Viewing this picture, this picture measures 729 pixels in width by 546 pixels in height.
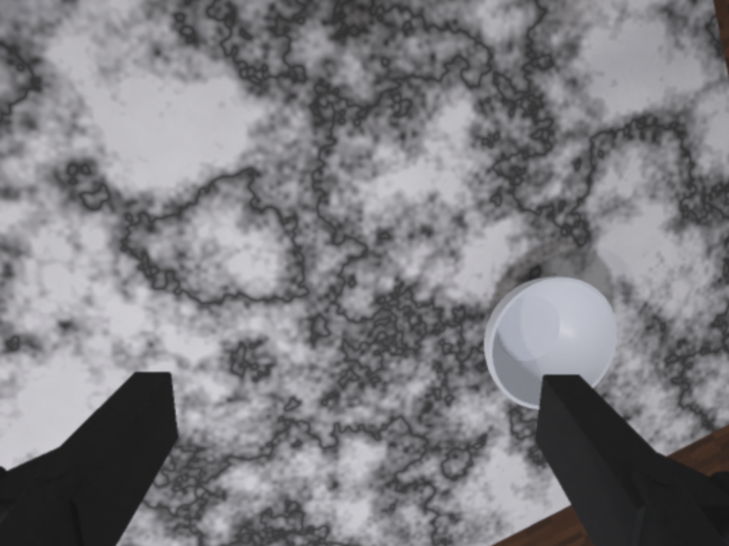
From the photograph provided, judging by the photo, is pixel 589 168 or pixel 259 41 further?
pixel 589 168

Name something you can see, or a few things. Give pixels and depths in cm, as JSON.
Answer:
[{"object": "bowl", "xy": [548, 337], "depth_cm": 41.1}]

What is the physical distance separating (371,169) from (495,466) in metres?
0.285

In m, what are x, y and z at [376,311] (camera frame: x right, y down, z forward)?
(0.010, 0.030, 0.382)

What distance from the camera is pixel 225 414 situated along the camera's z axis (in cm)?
37.8

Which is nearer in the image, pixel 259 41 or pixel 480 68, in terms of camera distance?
pixel 259 41

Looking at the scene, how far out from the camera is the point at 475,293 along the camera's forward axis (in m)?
0.394

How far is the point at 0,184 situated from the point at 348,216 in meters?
0.237

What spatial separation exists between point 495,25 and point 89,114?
0.294m

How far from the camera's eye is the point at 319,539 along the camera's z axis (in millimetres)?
419

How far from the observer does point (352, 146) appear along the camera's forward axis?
1.147ft

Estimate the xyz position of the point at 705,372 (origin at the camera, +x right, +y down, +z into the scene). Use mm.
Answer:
(315, 91, 455)

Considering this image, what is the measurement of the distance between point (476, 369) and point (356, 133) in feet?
0.718

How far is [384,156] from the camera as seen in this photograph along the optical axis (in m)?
0.356

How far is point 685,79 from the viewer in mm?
386

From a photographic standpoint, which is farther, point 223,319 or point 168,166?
point 223,319

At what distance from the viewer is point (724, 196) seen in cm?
41.7

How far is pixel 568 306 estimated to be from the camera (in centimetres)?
40.0
